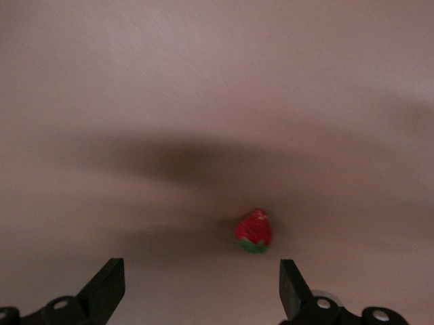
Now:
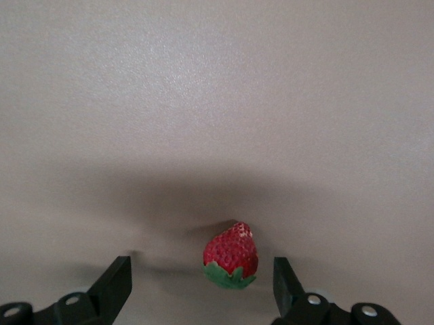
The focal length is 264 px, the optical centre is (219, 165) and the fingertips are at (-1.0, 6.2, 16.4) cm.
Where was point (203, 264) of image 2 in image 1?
[235, 237]
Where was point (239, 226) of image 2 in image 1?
[257, 211]
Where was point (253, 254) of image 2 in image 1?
[269, 230]
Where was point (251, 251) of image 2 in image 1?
[267, 228]
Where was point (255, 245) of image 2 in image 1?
[271, 223]
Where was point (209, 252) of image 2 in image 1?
[240, 231]
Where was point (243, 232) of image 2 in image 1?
[261, 216]
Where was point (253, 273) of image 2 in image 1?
[270, 242]
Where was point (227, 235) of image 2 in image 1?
[250, 218]
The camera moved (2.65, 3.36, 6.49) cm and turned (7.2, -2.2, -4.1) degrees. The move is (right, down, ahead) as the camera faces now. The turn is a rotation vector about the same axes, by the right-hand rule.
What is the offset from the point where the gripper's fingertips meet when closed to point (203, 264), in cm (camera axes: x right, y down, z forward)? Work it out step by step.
Same point in image 1: (235, 237)
Lens distortion: small
With the camera's turn undone = (235, 237) rotated by (-7.2, 2.2, 4.1) degrees = (239, 276)
Disparity in x = 239 - 203 = 36 px
Pixels from centre = 239 - 219 = 20 px
Depth = (focal length * move right - pixels from centre * move ahead) / disparity = (264 * 2.65 - 20 * 6.49) / 36 = (699.6 - 129.8) / 36 = 569.8 / 36 = 15.8 cm
Right of the camera = (x - centre x) * depth / focal length = (203 - 219) * 15.8 / 264 = -1.0 cm
Down from the camera = (y - centre y) * depth / focal length = (264 - 165) * 15.8 / 264 = 5.9 cm
From the fingertips = (right, down, depth) - fingertips = (-1.0, 5.9, 15.8) - (-1.0, 6.2, 16.4) = (0.0, -0.3, -0.6) cm
Between the fingers? yes
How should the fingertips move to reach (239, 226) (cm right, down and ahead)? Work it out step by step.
Same point in image 1: (257, 211)
Lens distortion: small
With the camera's turn undone = (257, 211) rotated by (-7.2, 2.2, 4.1) degrees = (264, 250)
Disparity in x = 264 - 239 = 25 px
Pixels from centre = 264 - 219 = 45 px
Depth = (focal length * move right - pixels from centre * move ahead) / disparity = (264 * 2.65 - 45 * 6.49) / 25 = (699.6 - 292.05) / 25 = 407.55 / 25 = 16.3 cm
Right of the camera = (x - centre x) * depth / focal length = (239 - 219) * 16.3 / 264 = 1.2 cm
Down from the camera = (y - centre y) * depth / focal length = (226 - 165) * 16.3 / 264 = 3.8 cm
From the fingertips = (right, down, depth) - fingertips = (1.2, 3.8, 16.3) - (-1.0, 6.2, 16.4) = (2.2, -2.4, -0.1) cm
Between the fingers? no
